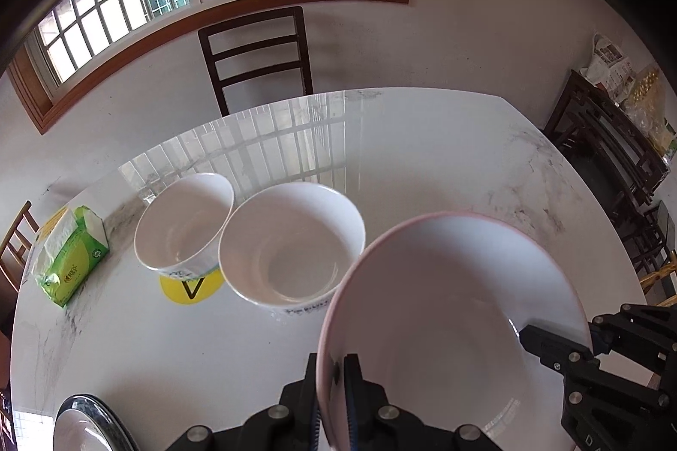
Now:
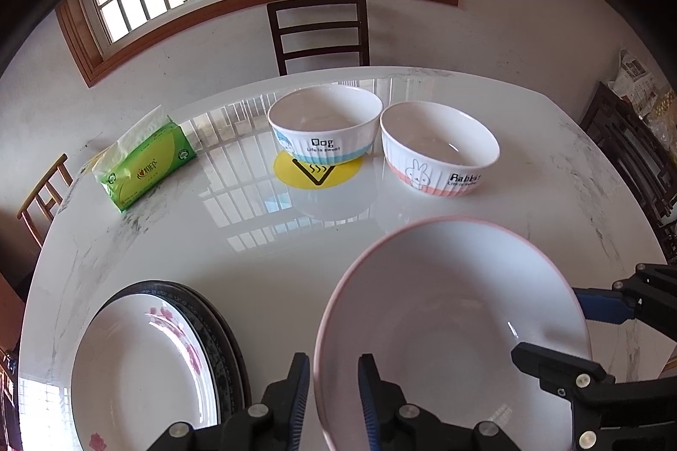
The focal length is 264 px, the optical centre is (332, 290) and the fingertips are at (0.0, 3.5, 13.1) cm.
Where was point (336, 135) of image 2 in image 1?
[182, 266]
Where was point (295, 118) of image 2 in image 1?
[163, 230]
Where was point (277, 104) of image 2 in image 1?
[147, 214]
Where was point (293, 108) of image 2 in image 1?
[161, 216]
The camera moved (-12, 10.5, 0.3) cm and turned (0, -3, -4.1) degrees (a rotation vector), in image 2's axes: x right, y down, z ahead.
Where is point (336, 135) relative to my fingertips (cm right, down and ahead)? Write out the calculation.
Match in image 1: (182, 266)
Lens distortion: too large to triangulate
Depth by eye: about 19.7 cm
Right of the camera: about 0.3 cm
Down from the camera: about -13.2 cm
From the fingertips = (right, down, depth) - fingertips = (0.3, -13.2, 19.7) - (0.0, 3.5, 13.1) = (0.3, -16.7, 6.6) cm
Between the fingers? no
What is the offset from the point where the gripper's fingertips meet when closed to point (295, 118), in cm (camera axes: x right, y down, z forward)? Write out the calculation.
Match in image 1: (163, 230)
Lens distortion: too large to triangulate
Depth by eye: about 24.7 cm
Right of the camera: about -4.2 cm
Down from the camera: about -19.3 cm
From the fingertips = (right, down, depth) - fingertips = (-4.2, -19.3, 24.7) - (0.0, 3.5, 13.1) = (-4.2, -22.8, 11.6) cm
Between the fingers? no
